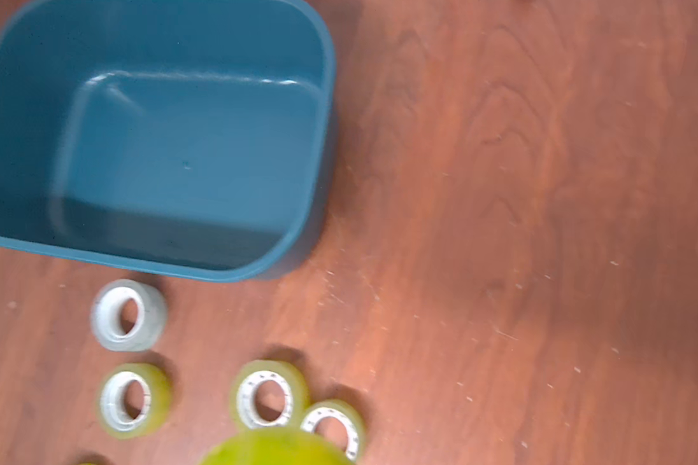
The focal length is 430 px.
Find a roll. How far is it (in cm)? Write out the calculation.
Pixel: (123, 425)
Edge pixels: (97, 400), (170, 400)
Apparent size = 170 − 97 = 73 px
Real size ≈ 4.9 cm
Distance from the camera = focal length × real size ÷ apparent size = 430 × 4.9 ÷ 73 = 28.9 cm
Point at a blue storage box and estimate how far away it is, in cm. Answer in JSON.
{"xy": [148, 155], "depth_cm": 32.6}
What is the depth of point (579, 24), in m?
0.29
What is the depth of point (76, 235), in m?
0.33
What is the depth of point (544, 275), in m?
0.27
